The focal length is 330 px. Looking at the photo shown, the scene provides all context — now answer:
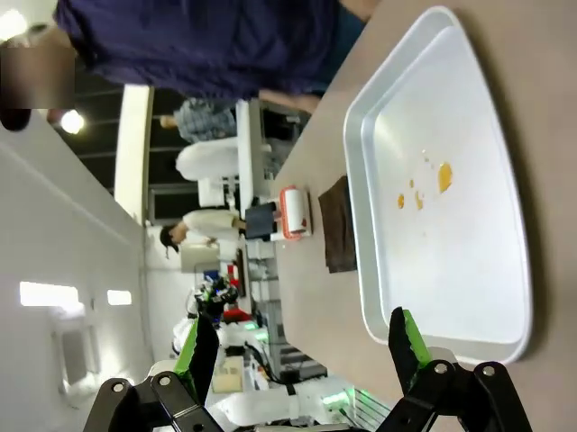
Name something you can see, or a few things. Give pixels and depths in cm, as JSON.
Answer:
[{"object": "silver tray", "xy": [505, 298], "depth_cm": 24.5}]

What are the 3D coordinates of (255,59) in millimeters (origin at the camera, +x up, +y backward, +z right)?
(349, -652, -70)

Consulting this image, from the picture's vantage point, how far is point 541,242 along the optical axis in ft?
0.679

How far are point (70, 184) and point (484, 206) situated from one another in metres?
3.627

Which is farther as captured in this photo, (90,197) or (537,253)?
(90,197)

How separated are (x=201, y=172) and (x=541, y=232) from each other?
3.750m

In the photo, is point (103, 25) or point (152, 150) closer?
point (103, 25)

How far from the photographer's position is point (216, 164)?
359.5cm

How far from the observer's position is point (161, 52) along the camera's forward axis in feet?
1.992

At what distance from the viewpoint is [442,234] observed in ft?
1.104

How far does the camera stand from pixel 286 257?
3.640 feet

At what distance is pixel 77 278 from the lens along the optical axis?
291.6 cm

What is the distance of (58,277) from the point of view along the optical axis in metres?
2.499

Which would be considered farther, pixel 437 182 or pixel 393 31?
pixel 393 31

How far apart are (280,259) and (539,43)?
108.2cm

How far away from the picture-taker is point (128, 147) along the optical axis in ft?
16.195

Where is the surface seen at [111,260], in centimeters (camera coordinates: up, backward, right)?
(-52.6, -400.4, -238.2)

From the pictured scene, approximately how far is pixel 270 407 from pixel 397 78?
0.887m
